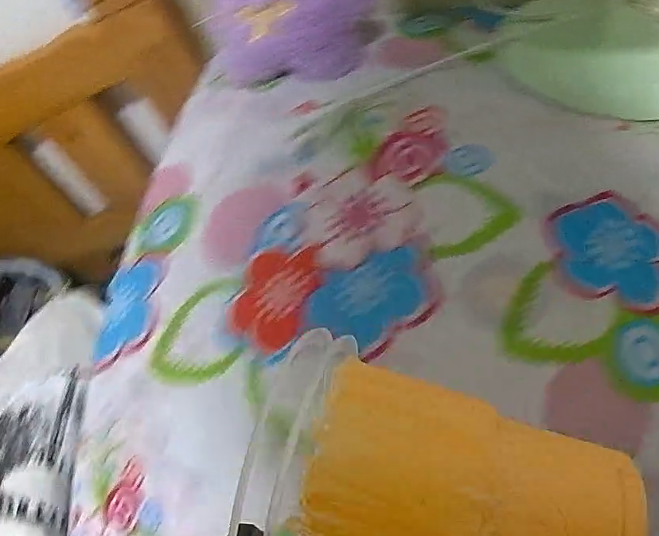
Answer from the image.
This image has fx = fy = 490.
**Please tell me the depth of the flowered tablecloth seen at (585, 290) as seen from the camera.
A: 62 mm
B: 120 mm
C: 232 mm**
C: 232 mm

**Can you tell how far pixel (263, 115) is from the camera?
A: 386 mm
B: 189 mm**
A: 386 mm

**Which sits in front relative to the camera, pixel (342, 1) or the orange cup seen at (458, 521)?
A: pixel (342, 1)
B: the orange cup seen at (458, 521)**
B: the orange cup seen at (458, 521)

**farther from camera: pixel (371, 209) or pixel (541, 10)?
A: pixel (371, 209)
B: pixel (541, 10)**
B: pixel (541, 10)

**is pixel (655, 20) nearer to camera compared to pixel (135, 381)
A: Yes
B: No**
B: No

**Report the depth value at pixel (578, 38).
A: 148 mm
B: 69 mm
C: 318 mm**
C: 318 mm

